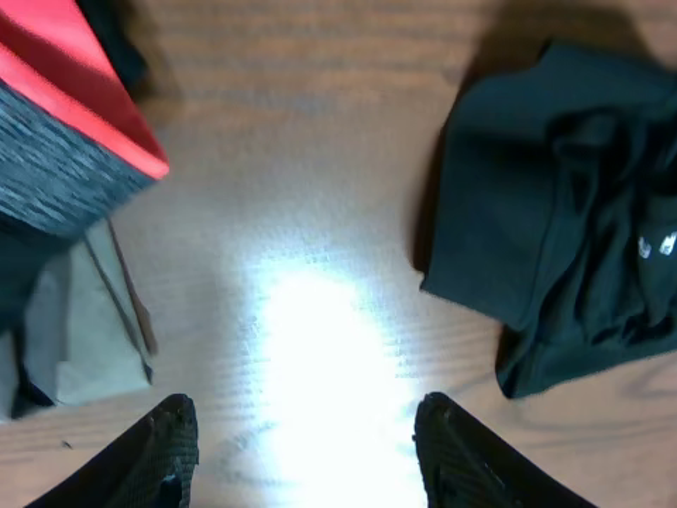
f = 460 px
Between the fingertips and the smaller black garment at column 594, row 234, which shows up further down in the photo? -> the fingertips
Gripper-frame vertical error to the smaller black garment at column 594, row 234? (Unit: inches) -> down by 1.0 inches
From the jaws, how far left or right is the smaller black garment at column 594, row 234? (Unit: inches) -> right by 6.0 inches
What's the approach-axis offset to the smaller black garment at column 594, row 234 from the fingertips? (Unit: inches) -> 6.0 inches
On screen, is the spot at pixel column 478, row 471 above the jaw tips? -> no
